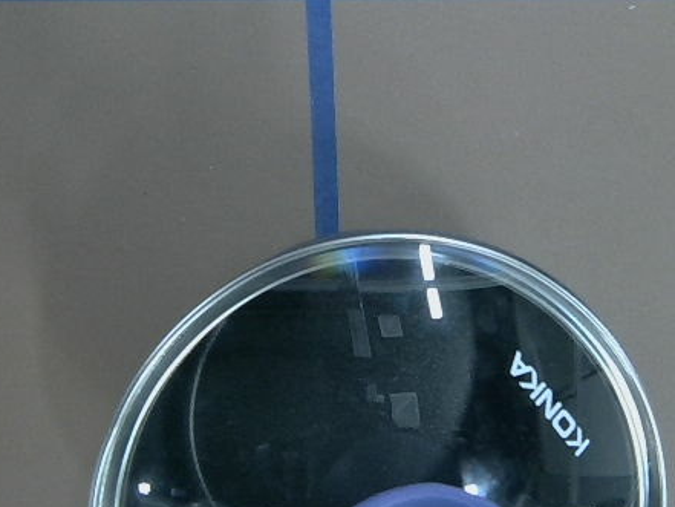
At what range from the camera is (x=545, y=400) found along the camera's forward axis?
22.7cm

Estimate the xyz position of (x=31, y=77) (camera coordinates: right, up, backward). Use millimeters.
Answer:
(-118, 68, -282)

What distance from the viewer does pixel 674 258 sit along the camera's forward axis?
0.303 m

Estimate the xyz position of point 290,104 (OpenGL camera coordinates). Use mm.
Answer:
(-19, 60, -288)

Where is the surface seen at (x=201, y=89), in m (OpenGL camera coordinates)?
(-0.054, 0.065, -0.286)

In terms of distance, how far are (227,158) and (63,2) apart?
0.085 metres

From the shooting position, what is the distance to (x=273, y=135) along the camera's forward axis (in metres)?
0.289

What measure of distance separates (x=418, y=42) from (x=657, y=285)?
149 millimetres

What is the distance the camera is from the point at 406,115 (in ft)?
0.954

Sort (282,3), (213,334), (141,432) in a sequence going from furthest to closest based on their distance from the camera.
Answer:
(282,3) → (213,334) → (141,432)

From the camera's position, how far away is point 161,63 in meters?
0.284

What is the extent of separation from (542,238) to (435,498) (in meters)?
0.159

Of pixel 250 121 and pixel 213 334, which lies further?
pixel 250 121

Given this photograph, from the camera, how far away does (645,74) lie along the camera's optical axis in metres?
0.293

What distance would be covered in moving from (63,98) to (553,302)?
20.1 centimetres

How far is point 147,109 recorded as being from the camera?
11.25 inches

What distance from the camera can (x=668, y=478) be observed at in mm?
315

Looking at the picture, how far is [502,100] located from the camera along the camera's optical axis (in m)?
0.292

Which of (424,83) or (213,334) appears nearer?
(213,334)

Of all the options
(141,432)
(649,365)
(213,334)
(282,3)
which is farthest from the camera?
(649,365)

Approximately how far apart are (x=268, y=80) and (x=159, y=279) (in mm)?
91

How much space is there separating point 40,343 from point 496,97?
8.28 inches

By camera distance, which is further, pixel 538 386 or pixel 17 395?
pixel 17 395
